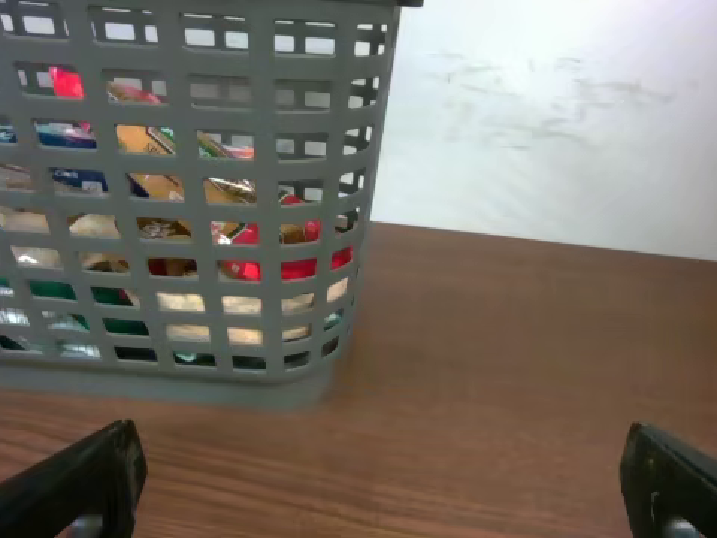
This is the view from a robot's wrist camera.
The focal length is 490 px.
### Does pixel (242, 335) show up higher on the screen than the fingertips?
yes

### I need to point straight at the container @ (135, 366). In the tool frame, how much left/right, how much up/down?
left 6.2 inches / down 4.4 inches

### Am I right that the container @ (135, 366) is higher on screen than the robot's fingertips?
yes

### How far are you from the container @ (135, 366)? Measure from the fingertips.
10.3 inches

